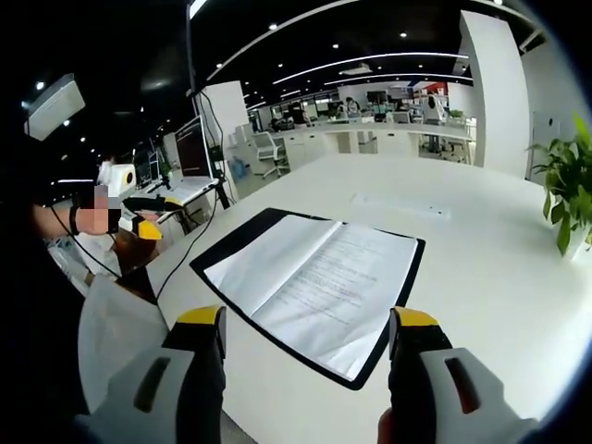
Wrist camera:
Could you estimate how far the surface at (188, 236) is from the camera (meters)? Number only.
0.599

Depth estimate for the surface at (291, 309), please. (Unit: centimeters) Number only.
28.3

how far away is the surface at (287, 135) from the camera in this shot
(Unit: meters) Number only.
2.952

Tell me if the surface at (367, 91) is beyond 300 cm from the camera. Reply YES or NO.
YES.

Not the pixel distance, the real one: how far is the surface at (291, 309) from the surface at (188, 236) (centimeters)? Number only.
50.8

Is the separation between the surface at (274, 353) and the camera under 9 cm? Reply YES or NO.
NO.

